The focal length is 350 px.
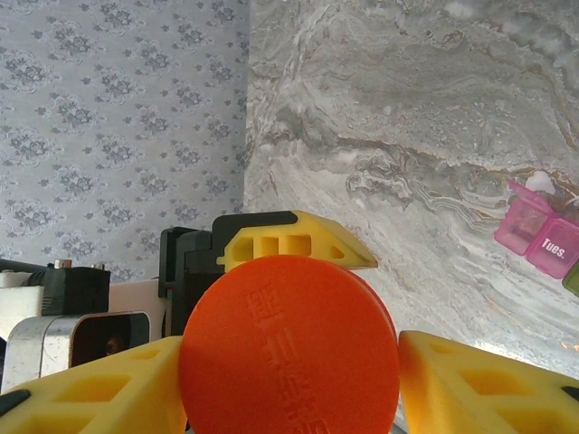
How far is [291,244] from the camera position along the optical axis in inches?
5.86

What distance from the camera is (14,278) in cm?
12.3

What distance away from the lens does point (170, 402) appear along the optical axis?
7.9 centimetres

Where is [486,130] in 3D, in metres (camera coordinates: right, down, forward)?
(0.175, -0.078, 0.314)

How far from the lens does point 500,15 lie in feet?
0.984

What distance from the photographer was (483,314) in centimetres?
32.2

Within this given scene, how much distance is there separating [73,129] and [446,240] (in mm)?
605

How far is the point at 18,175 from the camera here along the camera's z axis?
56.5cm

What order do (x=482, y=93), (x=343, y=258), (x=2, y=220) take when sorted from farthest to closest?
1. (x=2, y=220)
2. (x=482, y=93)
3. (x=343, y=258)

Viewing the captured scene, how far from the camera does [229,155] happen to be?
29.92 inches

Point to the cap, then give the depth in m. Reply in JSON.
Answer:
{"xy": [289, 353], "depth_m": 0.078}

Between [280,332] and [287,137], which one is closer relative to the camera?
[280,332]

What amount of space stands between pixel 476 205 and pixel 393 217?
0.318 feet

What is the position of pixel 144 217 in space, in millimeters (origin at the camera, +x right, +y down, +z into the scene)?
(-284, 0, 683)

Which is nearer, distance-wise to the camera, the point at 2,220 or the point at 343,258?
the point at 343,258

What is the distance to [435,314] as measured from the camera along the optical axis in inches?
14.33

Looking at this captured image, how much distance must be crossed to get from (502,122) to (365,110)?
0.548 ft

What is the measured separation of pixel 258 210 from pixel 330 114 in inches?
9.87
